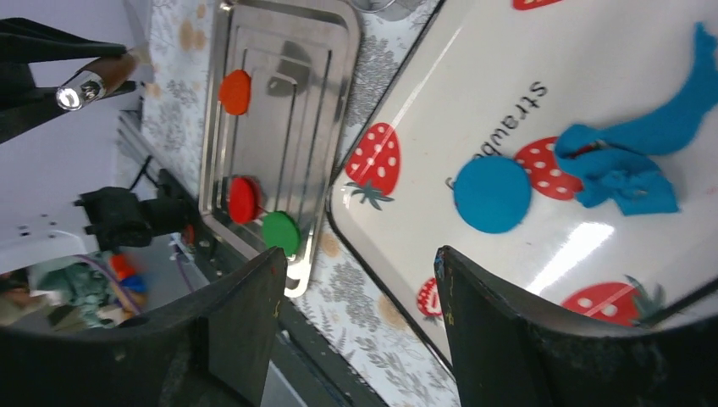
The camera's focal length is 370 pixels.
Input: Depth reading at the red disc near (244, 198)?
Options: 12.8 inches | 31.4 inches | 49.3 inches | 20.0 inches
Output: 20.0 inches
Input: Depth reading at the green disc near (281, 232)?
Options: 7.2 inches | 4.4 inches | 11.6 inches | 18.7 inches
Output: 18.7 inches
Input: Depth reading at pixel (285, 339)?
Options: 12.9 inches | 20.2 inches | 31.6 inches
Output: 20.2 inches
Input: Depth reading at the strawberry-print tray near (542, 254)?
Options: 11.1 inches | 5.8 inches
Output: 11.1 inches
Input: Depth reading at the orange disc near (235, 91)?
Options: 11.7 inches | 7.1 inches | 19.3 inches
Output: 19.3 inches
Input: Depth reading at the ragged scrap near (626, 165)?
Options: 28.2 inches | 13.4 inches | 9.3 inches | 19.5 inches
Output: 9.3 inches
Input: How far away does the metal tray near (279, 85) sit from the point where this was shot?
Options: 17.4 inches | 30.5 inches
Output: 17.4 inches
Input: For the log: distance between the ragged scrap near (626, 165) and the strawberry-print tray near (542, 254)?
Options: 1.4 inches | 3.4 inches | 2.1 inches | 5.3 inches
Output: 3.4 inches
